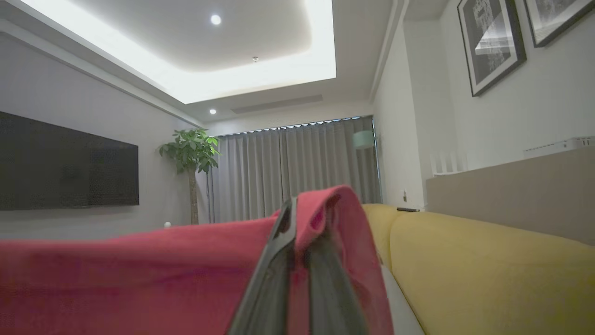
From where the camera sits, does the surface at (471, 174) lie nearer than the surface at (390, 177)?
Yep.
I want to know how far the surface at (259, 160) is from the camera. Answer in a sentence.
In this image, the depth of the surface at (259, 160) is roughly 13.0 feet.
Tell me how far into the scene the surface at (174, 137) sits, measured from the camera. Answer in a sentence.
The picture puts the surface at (174, 137) at a depth of 11.1 feet.
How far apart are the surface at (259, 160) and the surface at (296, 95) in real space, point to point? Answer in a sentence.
distance from the surface at (259, 160) to the surface at (296, 95) is roughly 4.1 feet
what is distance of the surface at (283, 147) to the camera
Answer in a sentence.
From the look of it, the surface at (283, 147) is 12.8 feet from the camera.
